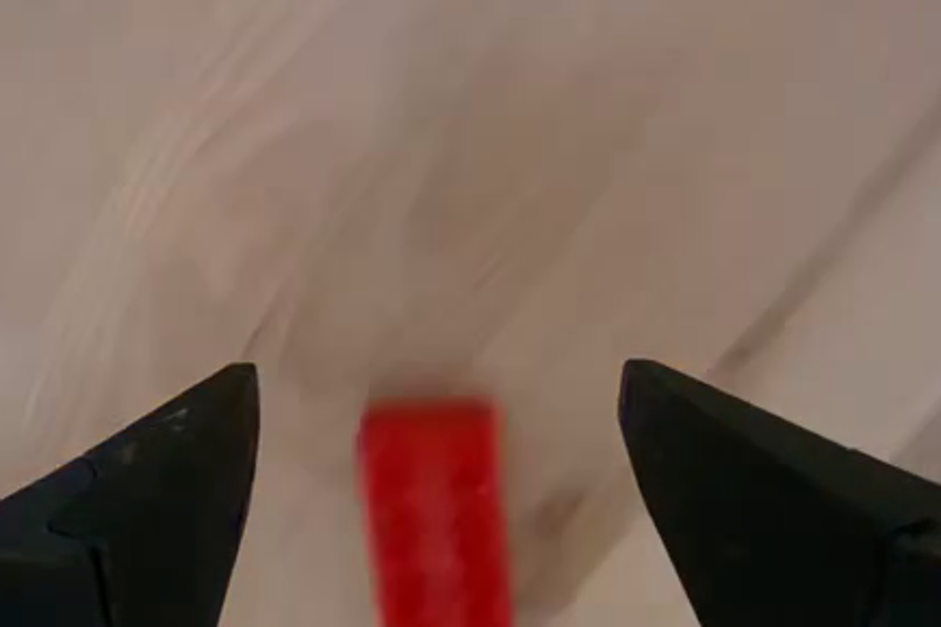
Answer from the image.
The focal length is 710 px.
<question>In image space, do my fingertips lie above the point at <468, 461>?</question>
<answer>Yes</answer>
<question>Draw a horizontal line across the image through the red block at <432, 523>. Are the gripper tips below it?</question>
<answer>No</answer>
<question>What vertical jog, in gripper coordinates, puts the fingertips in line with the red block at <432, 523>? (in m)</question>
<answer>0.055 m down</answer>
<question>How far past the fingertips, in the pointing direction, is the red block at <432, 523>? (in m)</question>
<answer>Approximately 0.036 m</answer>
